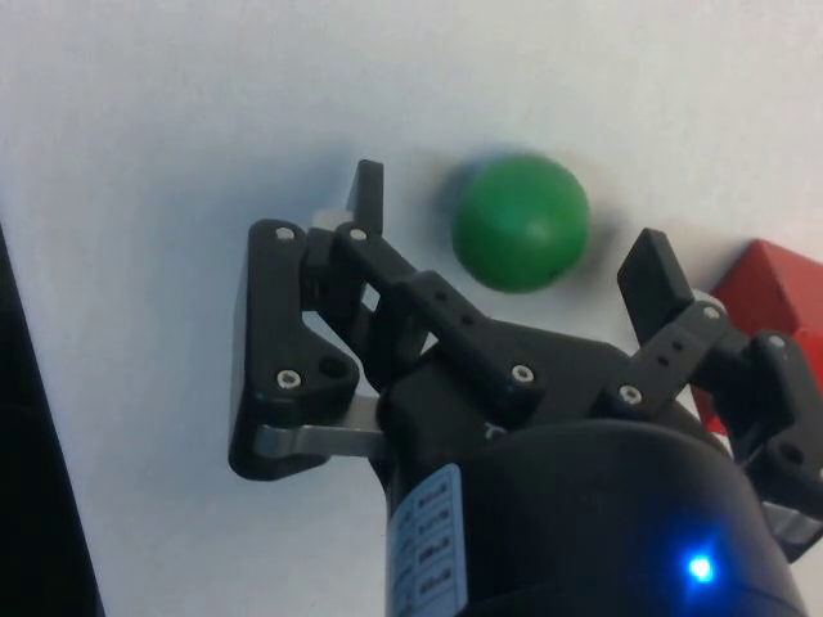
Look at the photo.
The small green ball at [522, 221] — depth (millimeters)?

In camera coordinates, the small green ball at [522, 221] has a depth of 227mm.

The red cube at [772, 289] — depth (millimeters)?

In camera coordinates, the red cube at [772, 289] has a depth of 252mm.

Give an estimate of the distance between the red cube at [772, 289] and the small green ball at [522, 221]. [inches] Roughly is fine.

distance from the red cube at [772, 289] to the small green ball at [522, 221] is roughly 3in

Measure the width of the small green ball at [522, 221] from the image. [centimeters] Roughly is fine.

The small green ball at [522, 221] is approximately 4cm in width.

